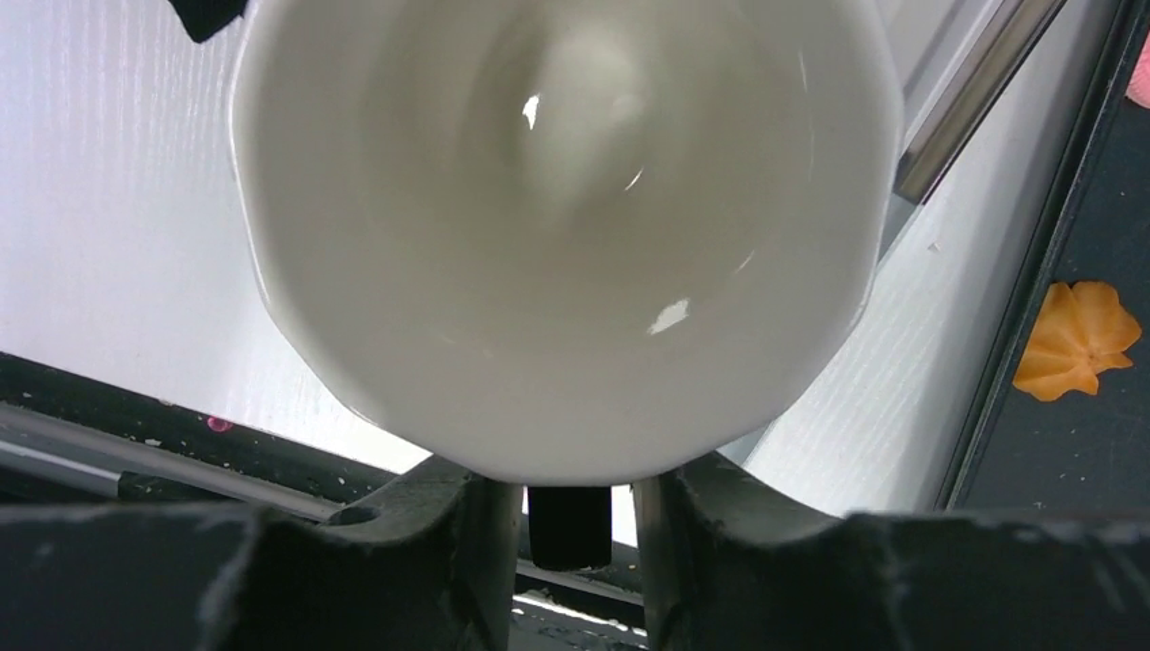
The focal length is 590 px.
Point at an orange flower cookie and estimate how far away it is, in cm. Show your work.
Location: (1088, 328)
Edges: (1064, 393), (1106, 283)
Apparent span = sqrt((1106 - 1064)**2 + (393 - 283)**2) = 118 px
True span ~ 3.9 cm
Distance = focal length * true span / apparent span = 590 * 3.9 / 118 = 19.5 cm
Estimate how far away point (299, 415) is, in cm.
21.4
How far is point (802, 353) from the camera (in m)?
0.087
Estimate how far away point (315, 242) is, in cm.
8.1
